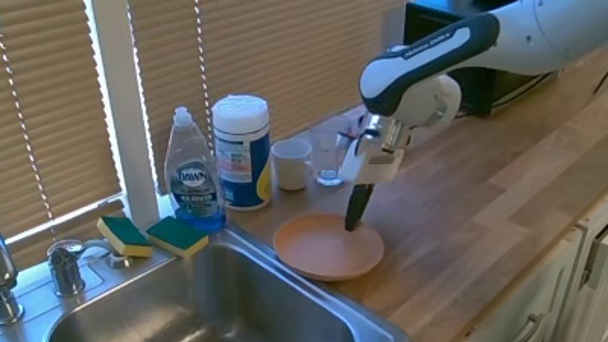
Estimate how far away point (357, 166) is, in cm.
103.8
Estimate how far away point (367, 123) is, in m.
1.092
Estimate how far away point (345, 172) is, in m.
1.047
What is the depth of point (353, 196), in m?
1.129
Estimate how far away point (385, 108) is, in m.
0.954
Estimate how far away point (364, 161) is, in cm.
104.3
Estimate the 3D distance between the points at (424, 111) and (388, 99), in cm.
7.7
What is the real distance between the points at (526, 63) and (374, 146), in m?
0.307
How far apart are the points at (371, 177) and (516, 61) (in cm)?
34.9
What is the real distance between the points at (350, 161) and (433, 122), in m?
0.154
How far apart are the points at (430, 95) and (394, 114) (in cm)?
6.6
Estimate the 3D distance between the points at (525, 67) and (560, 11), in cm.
9.4
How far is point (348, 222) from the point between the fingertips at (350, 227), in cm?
1.2
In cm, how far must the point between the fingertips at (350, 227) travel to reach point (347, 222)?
1.2
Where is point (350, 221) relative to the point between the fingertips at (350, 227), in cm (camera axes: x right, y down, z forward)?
-0.1, -1.2, -1.0
